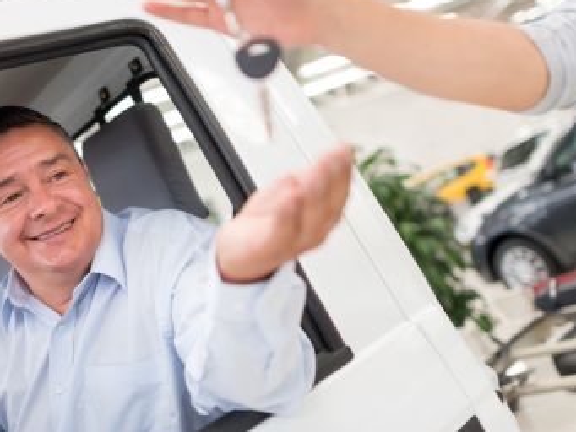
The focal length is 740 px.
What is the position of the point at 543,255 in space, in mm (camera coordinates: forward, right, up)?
(6917, 2216, -343)

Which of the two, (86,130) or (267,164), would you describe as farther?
(86,130)

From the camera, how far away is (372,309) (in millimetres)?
1212

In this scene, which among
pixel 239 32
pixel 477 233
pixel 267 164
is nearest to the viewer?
pixel 239 32

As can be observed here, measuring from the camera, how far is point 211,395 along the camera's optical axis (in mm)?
1037

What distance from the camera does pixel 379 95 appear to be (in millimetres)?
21502

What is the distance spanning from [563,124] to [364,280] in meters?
6.70

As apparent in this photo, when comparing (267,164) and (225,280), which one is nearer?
(225,280)

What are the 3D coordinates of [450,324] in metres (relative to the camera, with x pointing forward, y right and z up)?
(1.31, 0.27, -0.18)

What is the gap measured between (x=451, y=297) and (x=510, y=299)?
704mm

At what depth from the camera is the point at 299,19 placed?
0.83 m

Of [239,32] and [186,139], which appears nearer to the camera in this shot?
[239,32]

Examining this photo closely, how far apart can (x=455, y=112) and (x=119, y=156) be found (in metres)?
20.2

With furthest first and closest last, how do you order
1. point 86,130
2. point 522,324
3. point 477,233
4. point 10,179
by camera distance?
1. point 477,233
2. point 522,324
3. point 86,130
4. point 10,179

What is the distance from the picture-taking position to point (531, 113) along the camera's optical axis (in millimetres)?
1065

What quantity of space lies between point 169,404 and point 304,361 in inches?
12.2

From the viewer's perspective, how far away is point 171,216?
4.63 ft

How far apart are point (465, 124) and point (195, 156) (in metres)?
20.4

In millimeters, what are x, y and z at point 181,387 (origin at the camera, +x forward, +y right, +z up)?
(1249, -180, -288)

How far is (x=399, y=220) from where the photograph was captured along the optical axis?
493cm

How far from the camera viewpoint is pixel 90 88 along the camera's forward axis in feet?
5.63

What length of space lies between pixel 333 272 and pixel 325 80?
17501mm

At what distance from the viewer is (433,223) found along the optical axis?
492 cm
